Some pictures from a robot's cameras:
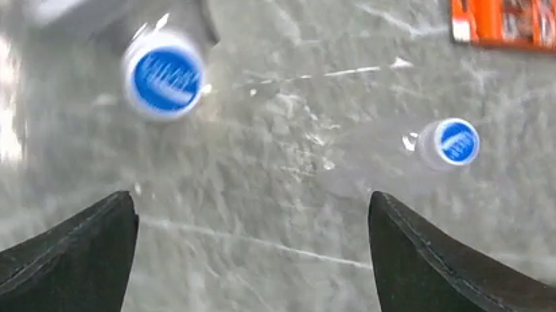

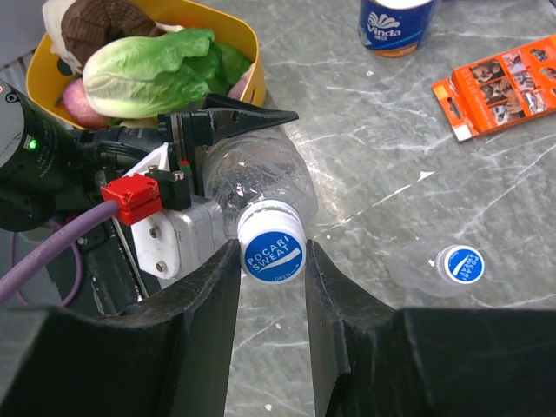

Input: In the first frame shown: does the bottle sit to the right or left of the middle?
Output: right
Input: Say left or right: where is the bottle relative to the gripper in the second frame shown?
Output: right
